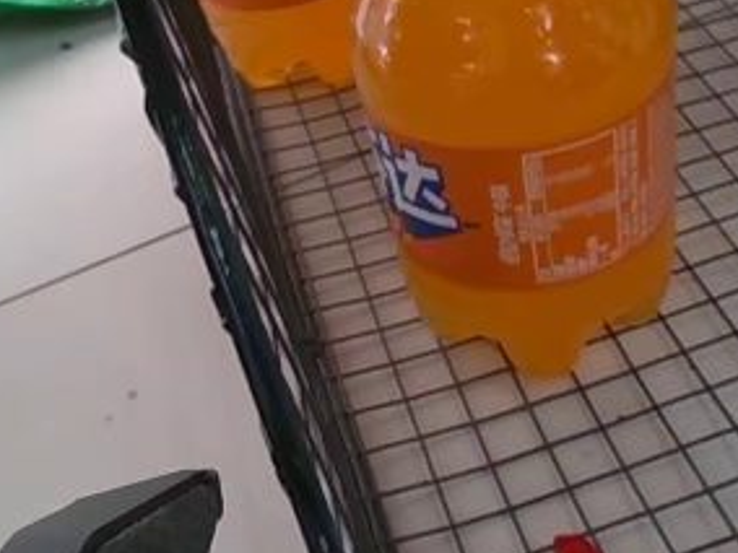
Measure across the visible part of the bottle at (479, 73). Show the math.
Actual span ≈ 5.9 cm
Opposite edges: (357, 80), (674, 62)
Span in pixels = √((674 − 357)² + (80 − 62)²) = 318 px
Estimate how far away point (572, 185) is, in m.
0.195
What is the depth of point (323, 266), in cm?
27.2
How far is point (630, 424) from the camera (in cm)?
22.5
